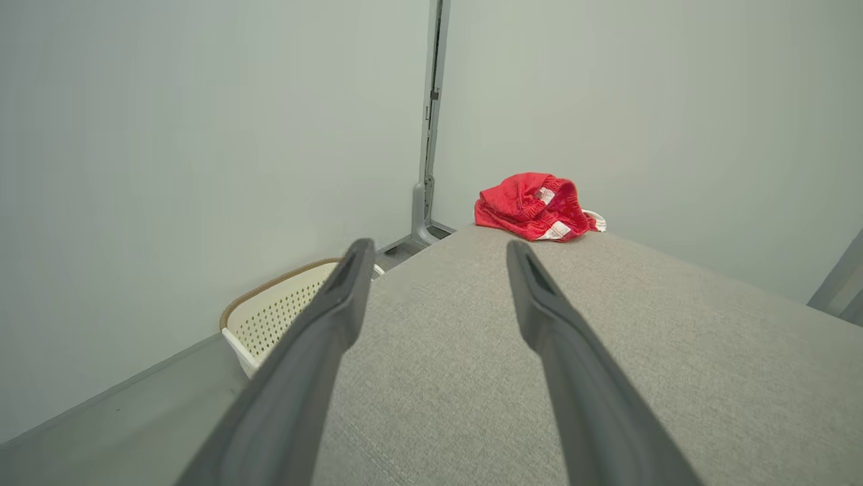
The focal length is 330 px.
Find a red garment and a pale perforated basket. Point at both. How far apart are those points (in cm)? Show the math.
Red garment: at (528, 206), depth ≈ 50.1 cm
Pale perforated basket: at (259, 316), depth ≈ 64.0 cm
Difference in the image plane ≈ 52.8 cm
Depth difference = 64.0 - 50.1 = 13.9 cm
Straight-line distance = √(difference in the image plane² + depth difference²) = √(52.8² + 13.9²) = 54.6 cm
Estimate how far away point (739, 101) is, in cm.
58.6
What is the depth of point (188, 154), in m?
0.492
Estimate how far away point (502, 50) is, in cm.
81.9
